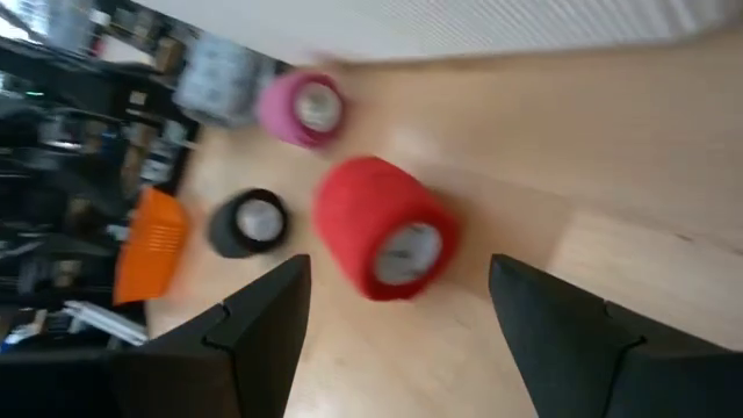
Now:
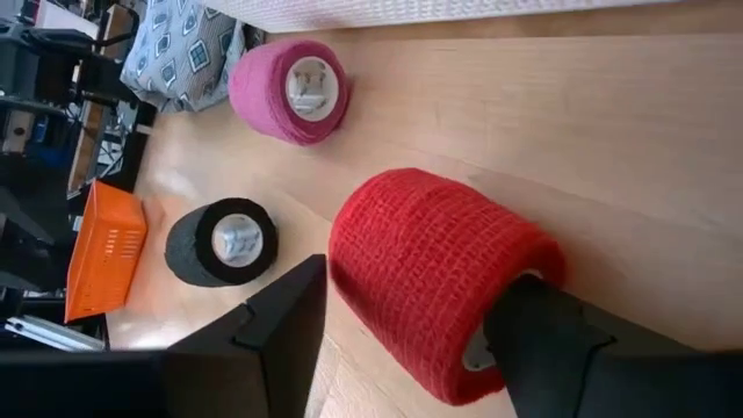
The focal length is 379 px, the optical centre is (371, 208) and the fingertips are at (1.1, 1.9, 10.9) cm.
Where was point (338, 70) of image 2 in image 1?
[339, 93]
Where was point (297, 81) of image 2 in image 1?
[308, 102]
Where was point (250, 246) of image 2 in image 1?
[270, 226]
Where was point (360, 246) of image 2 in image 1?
[328, 208]
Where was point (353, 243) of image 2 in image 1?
[324, 206]
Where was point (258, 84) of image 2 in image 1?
[279, 103]
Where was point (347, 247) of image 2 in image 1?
[321, 210]
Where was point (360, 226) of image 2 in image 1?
[330, 195]
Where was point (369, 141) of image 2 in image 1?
[358, 144]
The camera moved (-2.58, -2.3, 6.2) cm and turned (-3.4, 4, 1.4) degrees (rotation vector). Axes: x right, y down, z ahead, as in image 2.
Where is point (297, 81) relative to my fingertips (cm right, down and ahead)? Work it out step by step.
Match in image 1: (308, 102)
Lens distortion: small
Without the rotation = (308, 102) rotated by (3.4, -4, -1.4) degrees = (276, 78)
Disparity in x = 276 − 297 = -21 px
Pixels from centre = 276 − 371 = -95 px
Depth = (focal length × move right − pixels from centre × move ahead) ÷ disparity = (379 × (-2.58) − (-95) × 6.2) ÷ (-21) = (-977.82 − (-589)) ÷ (-21) = -388.82 ÷ (-21) = 18.5 cm
Right of the camera = (x − centre x) × depth ÷ focal length = (297 − 371) × 18.5 ÷ 379 = -3.6 cm
Down from the camera = (y − centre y) × depth ÷ focal length = (81 − 208) × 18.5 ÷ 379 = -6.2 cm
From the fingertips = (right, down, depth) − fingertips = (-3.6, -6.2, 18.5) − (1.1, 1.9, 10.9) = (-4.7, -8.1, 7.6) cm
Between the fingers? no
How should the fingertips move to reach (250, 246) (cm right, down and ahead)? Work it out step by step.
Match in image 1: (270, 226)
Lens distortion: small
Without the rotation = (270, 226) rotated by (3.4, -4, -1.4) degrees = (241, 206)
Disparity in y = 206 − 246 = -40 px
Pixels from centre = 206 − 208 = -2 px
Depth = (focal length × move down − pixels from centre × move ahead) ÷ disparity = (379 × (-2.3) − (-2) × 6.2) ÷ (-40) = (-871.7 − (-12.4)) ÷ (-40) = -859.3 ÷ (-40) = 21.5 cm
Right of the camera = (x − centre x) × depth ÷ focal length = (250 − 371) × 21.5 ÷ 379 = -6.9 cm
Down from the camera = (y − centre y) × depth ÷ focal length = (246 − 208) × 21.5 ÷ 379 = 2.2 cm
From the fingertips = (right, down, depth) − fingertips = (-6.9, 2.2, 21.5) − (1.1, 1.9, 10.9) = (-8.0, 0.3, 10.6) cm
Between the fingers? no
